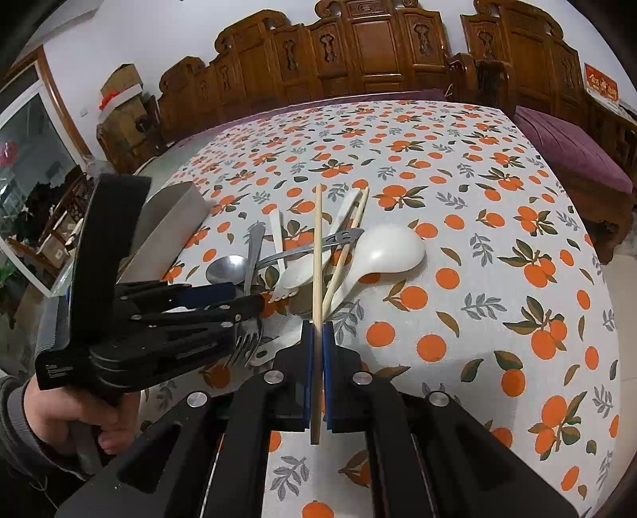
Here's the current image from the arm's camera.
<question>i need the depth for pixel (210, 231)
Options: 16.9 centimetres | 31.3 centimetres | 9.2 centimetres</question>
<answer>31.3 centimetres</answer>
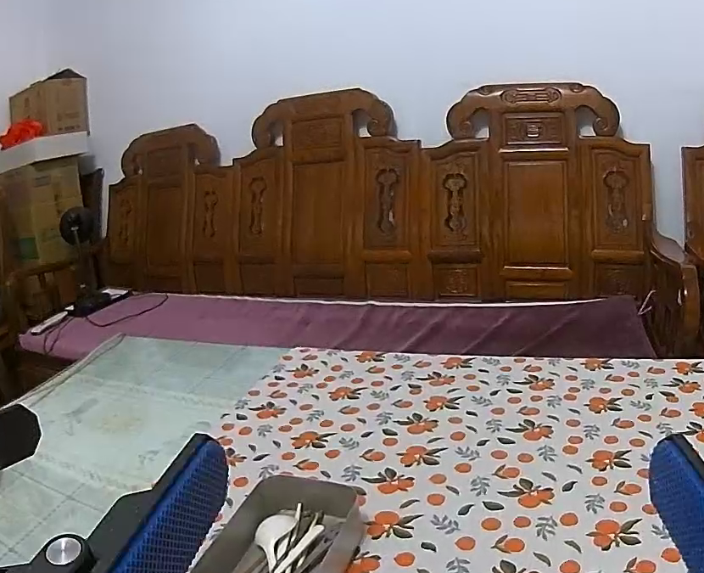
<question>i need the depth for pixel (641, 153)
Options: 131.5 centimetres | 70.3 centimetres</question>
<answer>131.5 centimetres</answer>
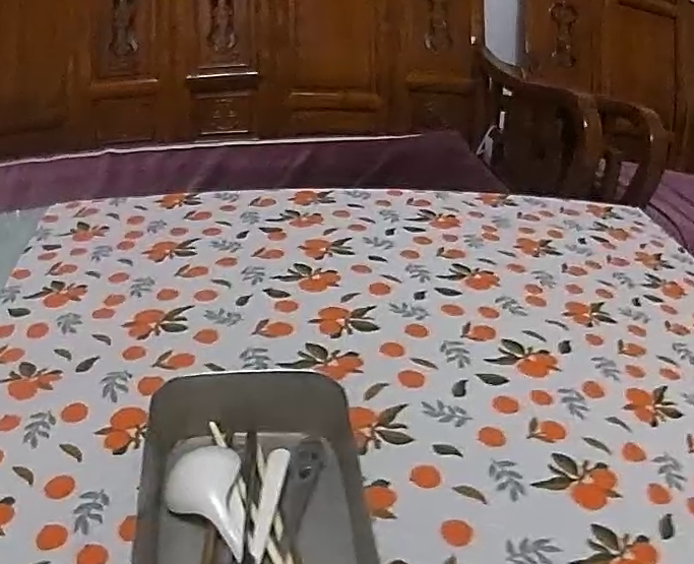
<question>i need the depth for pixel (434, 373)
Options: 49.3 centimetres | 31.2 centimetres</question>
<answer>49.3 centimetres</answer>
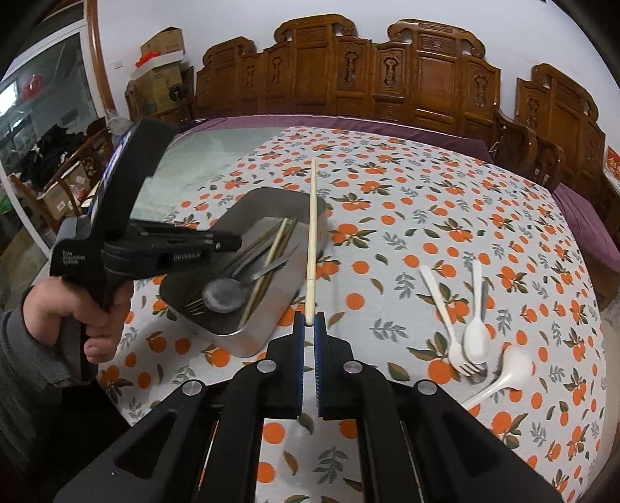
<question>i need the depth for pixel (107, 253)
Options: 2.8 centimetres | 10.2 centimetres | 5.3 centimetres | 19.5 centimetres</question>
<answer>10.2 centimetres</answer>
